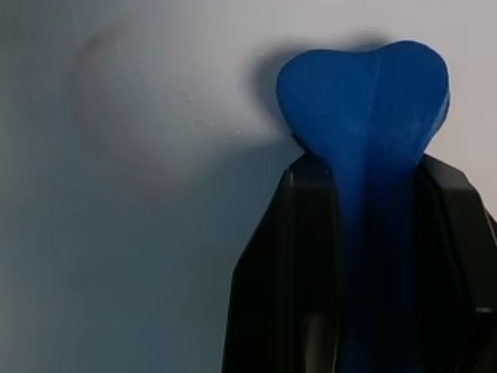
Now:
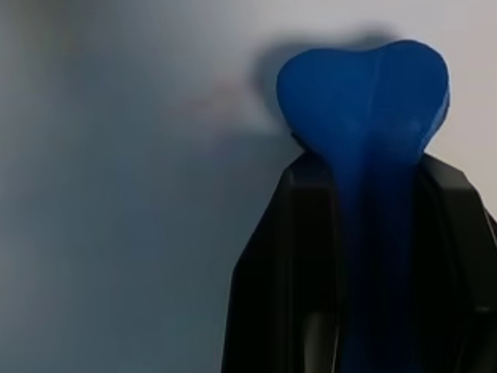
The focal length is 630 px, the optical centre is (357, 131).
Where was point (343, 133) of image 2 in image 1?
moved
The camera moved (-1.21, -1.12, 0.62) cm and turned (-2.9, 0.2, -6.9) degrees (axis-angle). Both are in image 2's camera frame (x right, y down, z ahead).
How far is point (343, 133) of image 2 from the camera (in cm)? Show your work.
Same point in image 1: it moved, so can't triangulate
Estimated depth ≈ 13.5 cm
